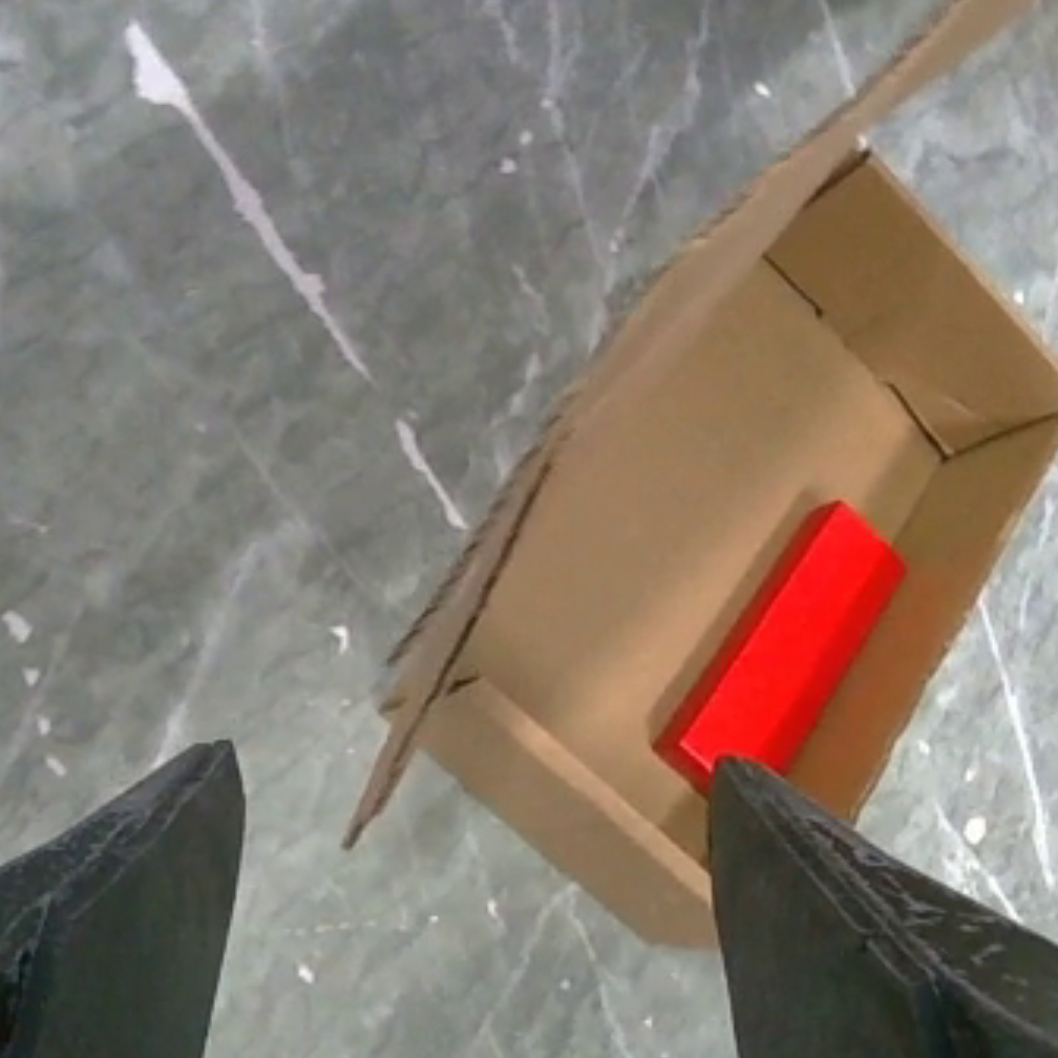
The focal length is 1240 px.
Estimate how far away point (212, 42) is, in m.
0.299
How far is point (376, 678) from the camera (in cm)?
28.9
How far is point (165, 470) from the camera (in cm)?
27.9
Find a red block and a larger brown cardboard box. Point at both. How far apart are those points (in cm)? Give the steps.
Red block: at (757, 703), depth ~ 31.1 cm
Larger brown cardboard box: at (820, 351), depth ~ 35.6 cm
Offset in the image plane ~ 10.3 cm
Depth offset = 35.6 - 31.1 = 4.5 cm
Total distance = sqrt(offset in the image plane**2 + depth offset**2) = sqrt(10.3**2 + 4.5**2) = 11.2 cm
